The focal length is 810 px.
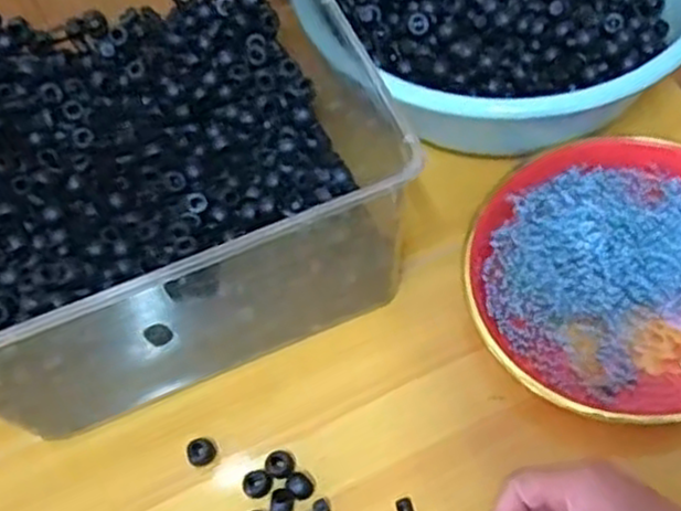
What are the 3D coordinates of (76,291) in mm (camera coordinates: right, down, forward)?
(-159, 26, 522)

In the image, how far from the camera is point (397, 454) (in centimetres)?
49.3

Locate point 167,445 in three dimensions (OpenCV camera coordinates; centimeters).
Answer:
(-11.0, 12.4, 52.4)

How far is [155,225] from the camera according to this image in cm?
58.0

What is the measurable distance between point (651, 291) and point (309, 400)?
23.7cm

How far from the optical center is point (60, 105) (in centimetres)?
59.5

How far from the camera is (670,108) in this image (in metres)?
0.612

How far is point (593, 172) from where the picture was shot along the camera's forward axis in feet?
1.852

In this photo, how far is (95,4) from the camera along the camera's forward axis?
62.1 centimetres

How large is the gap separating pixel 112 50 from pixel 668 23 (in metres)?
0.396

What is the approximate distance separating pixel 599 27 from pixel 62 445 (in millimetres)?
459

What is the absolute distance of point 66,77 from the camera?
0.599 m

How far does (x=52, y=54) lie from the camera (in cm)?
59.9

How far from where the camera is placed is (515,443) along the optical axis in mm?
483

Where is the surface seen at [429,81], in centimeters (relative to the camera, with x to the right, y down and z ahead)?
(6.3, -11.4, 57.1)

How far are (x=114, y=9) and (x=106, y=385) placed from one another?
0.892ft

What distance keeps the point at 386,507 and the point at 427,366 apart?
0.328ft

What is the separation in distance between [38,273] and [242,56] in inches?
8.20
